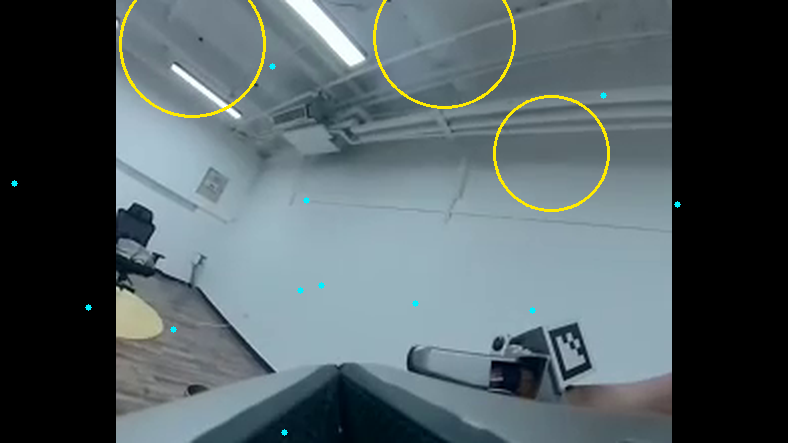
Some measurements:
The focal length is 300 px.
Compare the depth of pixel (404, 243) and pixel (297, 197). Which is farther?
Pixel (297, 197)
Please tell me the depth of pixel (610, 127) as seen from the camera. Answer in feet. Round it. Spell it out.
Six feet
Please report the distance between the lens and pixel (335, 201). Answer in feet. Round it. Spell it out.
Thirteen feet
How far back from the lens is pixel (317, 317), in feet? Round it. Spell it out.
Ten feet
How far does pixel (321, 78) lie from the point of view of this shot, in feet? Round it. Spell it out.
Twelve feet
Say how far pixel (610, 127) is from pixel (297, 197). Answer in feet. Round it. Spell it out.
Thirteen feet
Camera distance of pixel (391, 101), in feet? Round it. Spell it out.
Twelve feet
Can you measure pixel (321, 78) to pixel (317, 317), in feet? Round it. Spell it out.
Ten feet
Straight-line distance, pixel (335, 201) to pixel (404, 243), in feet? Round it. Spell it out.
Five feet
